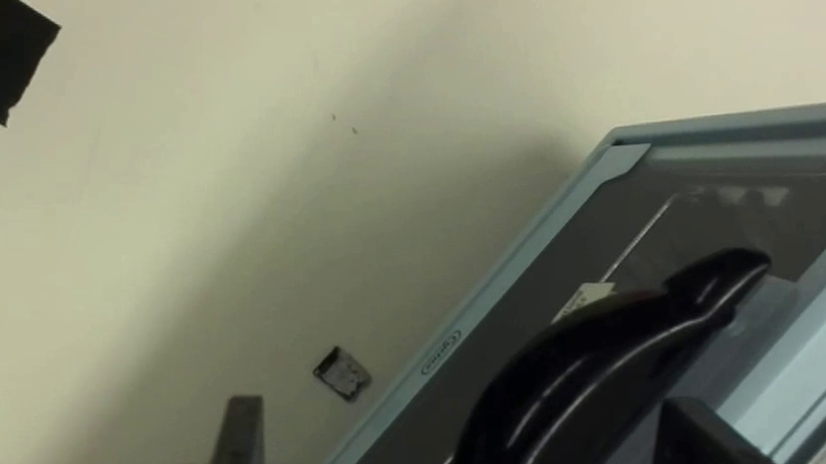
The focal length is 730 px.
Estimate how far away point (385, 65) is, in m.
0.350
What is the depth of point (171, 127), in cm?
33.8
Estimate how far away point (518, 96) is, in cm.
36.6
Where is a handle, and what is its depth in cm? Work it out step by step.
Location: (519, 406)
Edges: (518, 353), (619, 443)
Span in the image = sqrt((619 - 518)^2 + (443 - 353)^2) = 135 px
True span ≈ 3.7 cm
Distance = focal length * true span / span in the image = 730 * 3.7 / 135 = 20.0 cm
